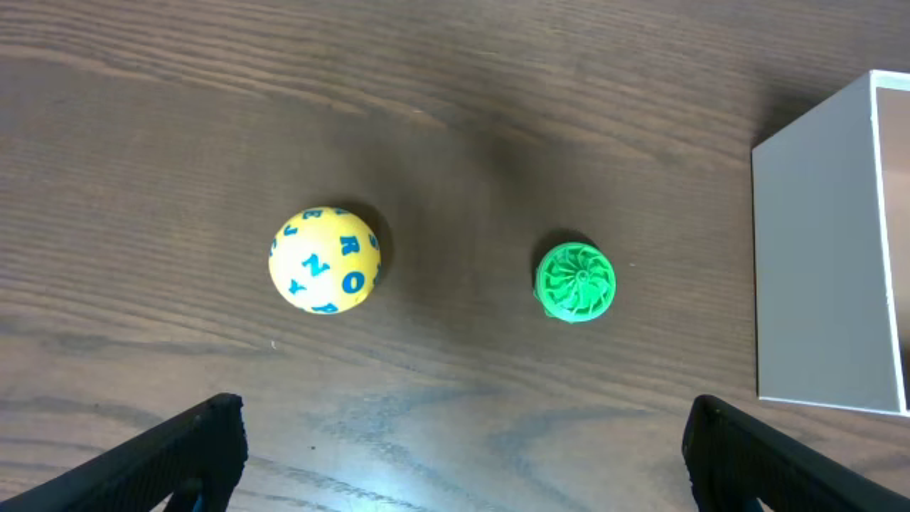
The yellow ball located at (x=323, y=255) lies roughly 0.181 meters from the fingertips.
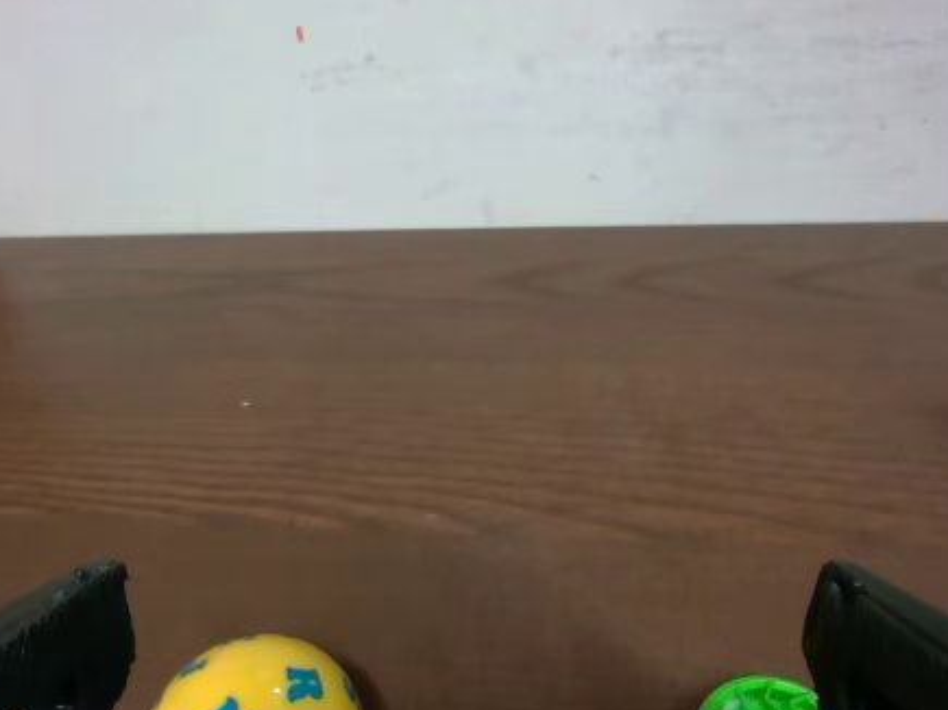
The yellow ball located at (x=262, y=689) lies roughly 0.131 meters from the fingertips.
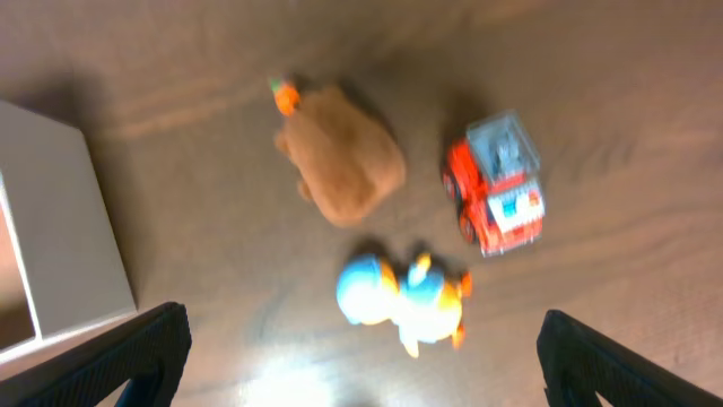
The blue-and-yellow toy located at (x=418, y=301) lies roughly 0.209 meters from the fingertips.
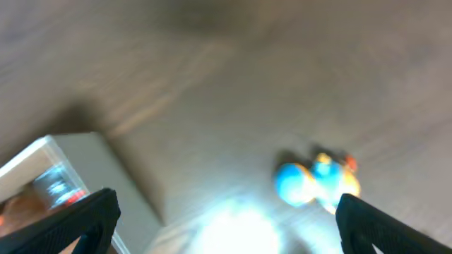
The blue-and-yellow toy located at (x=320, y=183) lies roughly 0.250 meters from the fingertips.
